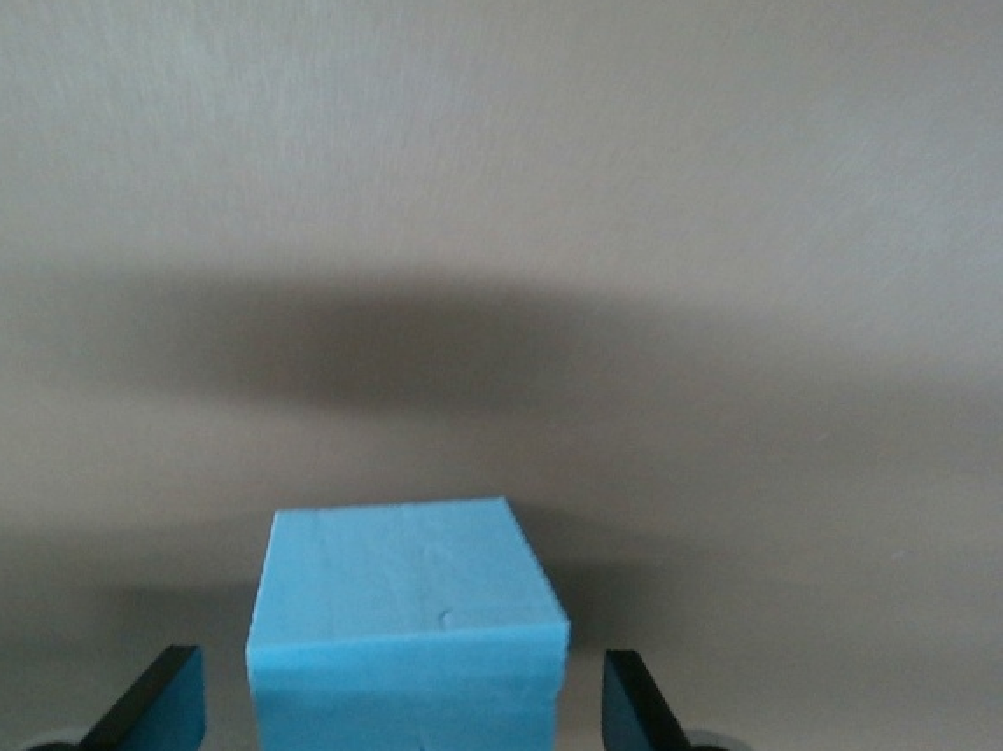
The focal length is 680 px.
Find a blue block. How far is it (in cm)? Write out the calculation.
Pixel: (405, 653)
Endpoints: (247, 659), (564, 659)
Apparent size = 564 − 247 = 317 px
Actual size ≈ 5.9 cm
Depth = focal length × actual size ÷ apparent size = 680 × 5.9 ÷ 317 = 12.7 cm
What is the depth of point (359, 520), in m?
0.165
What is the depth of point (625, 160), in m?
0.162
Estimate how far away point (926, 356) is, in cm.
18.7
